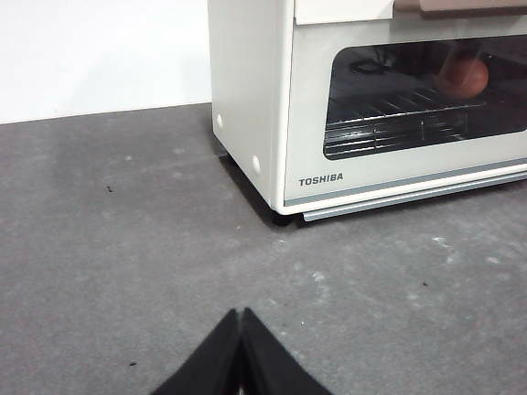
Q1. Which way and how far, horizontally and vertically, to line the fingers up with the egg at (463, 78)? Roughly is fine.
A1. Right by 184 mm, then up by 60 mm.

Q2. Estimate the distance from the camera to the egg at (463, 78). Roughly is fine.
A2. 348 mm.

